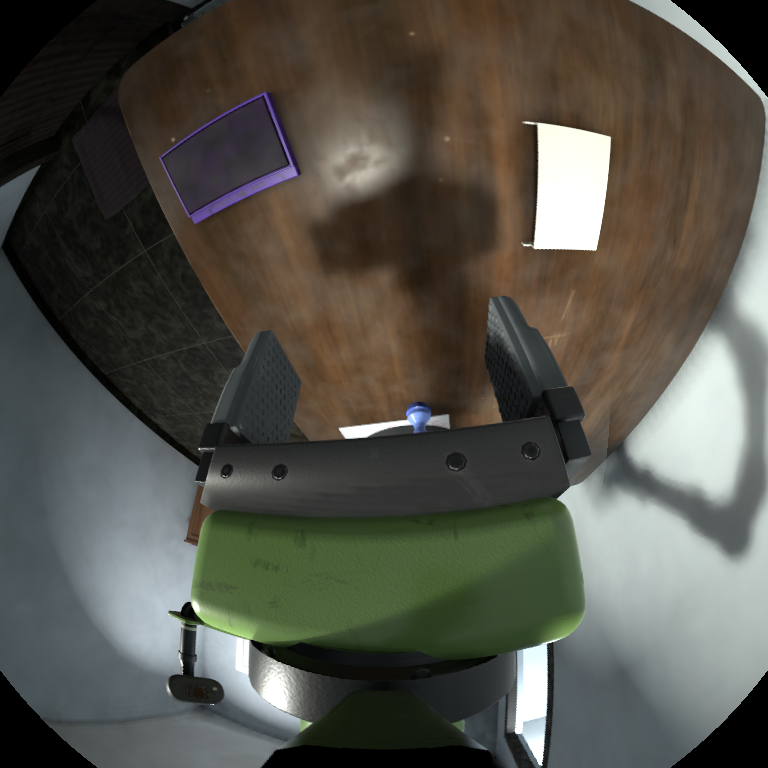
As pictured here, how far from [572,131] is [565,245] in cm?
8.8

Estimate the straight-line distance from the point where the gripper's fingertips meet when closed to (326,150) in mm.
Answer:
133

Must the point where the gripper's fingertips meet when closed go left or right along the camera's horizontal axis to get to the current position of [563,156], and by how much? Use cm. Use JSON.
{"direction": "right", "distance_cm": 11.6}

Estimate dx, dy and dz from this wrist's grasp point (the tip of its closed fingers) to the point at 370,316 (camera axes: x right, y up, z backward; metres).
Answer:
(-0.011, 0.040, -0.114)

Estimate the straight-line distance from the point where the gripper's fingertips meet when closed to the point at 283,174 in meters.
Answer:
0.132

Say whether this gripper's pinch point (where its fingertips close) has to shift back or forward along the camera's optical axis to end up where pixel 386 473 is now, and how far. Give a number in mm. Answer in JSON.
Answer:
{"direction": "back", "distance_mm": 67}

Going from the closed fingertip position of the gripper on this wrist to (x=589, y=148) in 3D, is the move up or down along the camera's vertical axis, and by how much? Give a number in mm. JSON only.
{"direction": "up", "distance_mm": 136}

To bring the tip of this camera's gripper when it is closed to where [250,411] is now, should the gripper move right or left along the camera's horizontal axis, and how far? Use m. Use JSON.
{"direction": "left", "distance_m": 0.049}

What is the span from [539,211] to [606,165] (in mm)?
68

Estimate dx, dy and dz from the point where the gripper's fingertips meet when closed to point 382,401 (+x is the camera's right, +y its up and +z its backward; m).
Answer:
(-0.001, -0.039, -0.208)

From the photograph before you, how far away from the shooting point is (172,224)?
162 millimetres

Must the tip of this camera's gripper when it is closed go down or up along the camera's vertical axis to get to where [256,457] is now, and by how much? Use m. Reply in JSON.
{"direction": "down", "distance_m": 0.038}

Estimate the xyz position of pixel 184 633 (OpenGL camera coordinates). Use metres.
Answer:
(-0.330, -0.412, -0.264)

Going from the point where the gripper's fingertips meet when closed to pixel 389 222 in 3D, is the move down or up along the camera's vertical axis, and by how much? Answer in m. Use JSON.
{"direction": "up", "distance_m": 0.093}

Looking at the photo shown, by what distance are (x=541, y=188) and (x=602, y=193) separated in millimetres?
53

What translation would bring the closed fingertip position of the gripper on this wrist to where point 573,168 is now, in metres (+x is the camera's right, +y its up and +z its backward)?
(0.126, 0.124, 0.006)

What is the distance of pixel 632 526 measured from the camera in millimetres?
399

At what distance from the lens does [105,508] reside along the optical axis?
123.2 cm

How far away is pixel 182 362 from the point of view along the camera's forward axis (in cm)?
135.2

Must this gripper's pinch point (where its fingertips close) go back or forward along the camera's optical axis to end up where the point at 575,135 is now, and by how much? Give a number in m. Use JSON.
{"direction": "back", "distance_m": 0.025}
